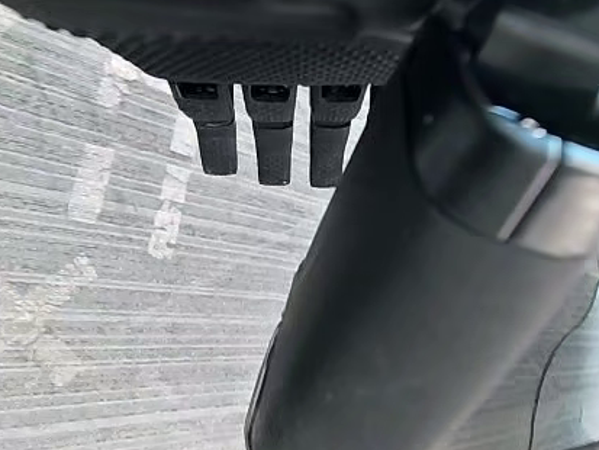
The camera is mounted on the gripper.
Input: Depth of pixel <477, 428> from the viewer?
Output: Around 125.2 centimetres.
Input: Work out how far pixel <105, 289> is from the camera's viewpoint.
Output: Estimated at 62.4 centimetres.
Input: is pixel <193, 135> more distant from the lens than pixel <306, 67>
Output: yes
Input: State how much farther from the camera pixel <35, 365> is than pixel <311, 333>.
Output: by 52.0 centimetres
